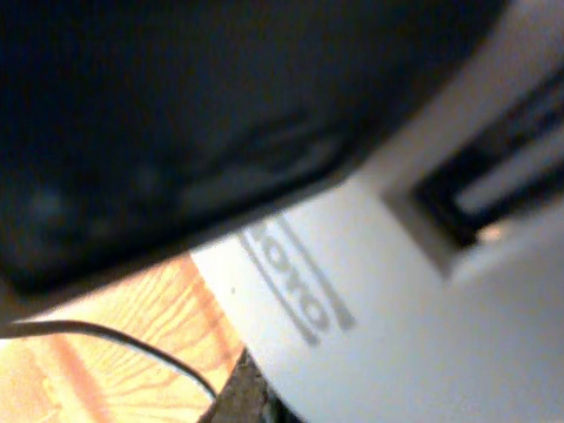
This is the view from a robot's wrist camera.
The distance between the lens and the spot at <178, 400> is twenty-seven centimetres.
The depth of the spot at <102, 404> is forty-eight centimetres.
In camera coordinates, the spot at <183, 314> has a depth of twenty-one centimetres.
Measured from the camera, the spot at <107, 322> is thirty-two centimetres away.
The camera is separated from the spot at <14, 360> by ninety-one centimetres.
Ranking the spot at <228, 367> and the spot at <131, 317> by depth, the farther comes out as the spot at <131, 317>.
